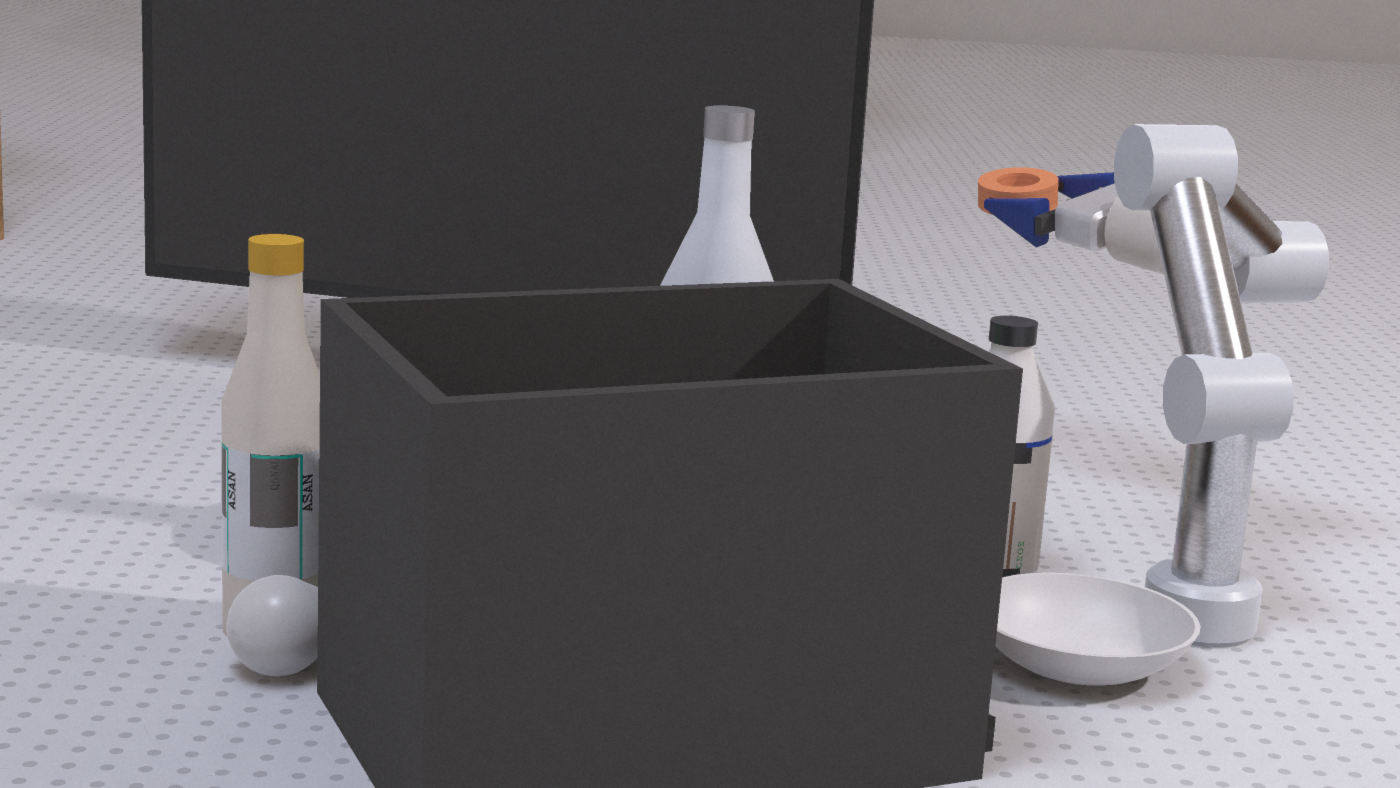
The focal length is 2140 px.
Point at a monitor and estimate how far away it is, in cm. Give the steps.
Position in the image: (492, 137)
Edges: (144, 149), (862, 149)
Apparent span = 862 − 144 = 718 px
Real span ≈ 58.6 cm
Distance = focal length × real span ÷ apparent span = 2140 × 58.6 ÷ 718 = 174.7 cm
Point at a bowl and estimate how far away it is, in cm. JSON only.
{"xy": [1090, 628], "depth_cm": 130.0}
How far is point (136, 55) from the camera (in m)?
3.69
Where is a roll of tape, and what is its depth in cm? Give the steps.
Position in the image: (1018, 185)
Edges: (978, 191), (1057, 187)
Apparent span = √((1057 − 978)² + (191 − 187)²) = 79 px
Real span ≈ 5.7 cm
Distance = focal length × real span ÷ apparent span = 2140 × 5.7 ÷ 79 = 154.4 cm
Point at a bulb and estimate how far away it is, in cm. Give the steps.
Position in the image: (275, 625)
Edges: (272, 575), (272, 675)
Apparent span = 675 − 575 = 100 px
Real span ≈ 5.4 cm
Distance = focal length × real span ÷ apparent span = 2140 × 5.4 ÷ 100 = 115.6 cm
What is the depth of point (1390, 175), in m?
3.17
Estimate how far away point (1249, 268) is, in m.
1.38
